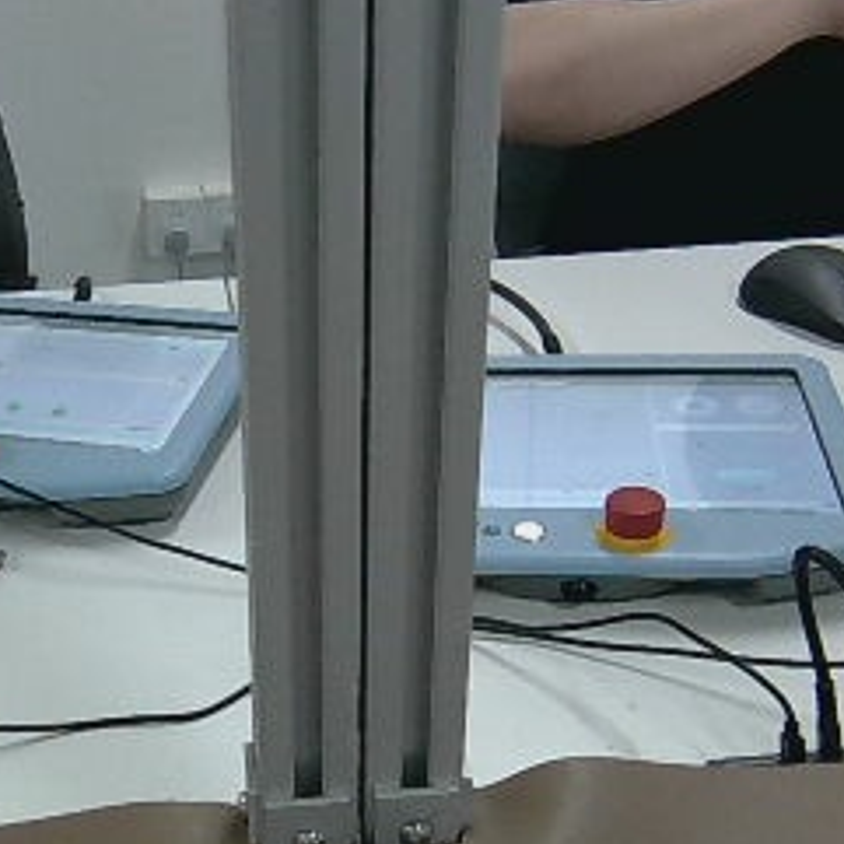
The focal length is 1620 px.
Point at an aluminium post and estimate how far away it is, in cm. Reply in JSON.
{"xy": [337, 316], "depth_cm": 40.2}
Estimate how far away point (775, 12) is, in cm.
115.2
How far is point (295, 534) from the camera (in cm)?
43.7
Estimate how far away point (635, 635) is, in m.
0.78
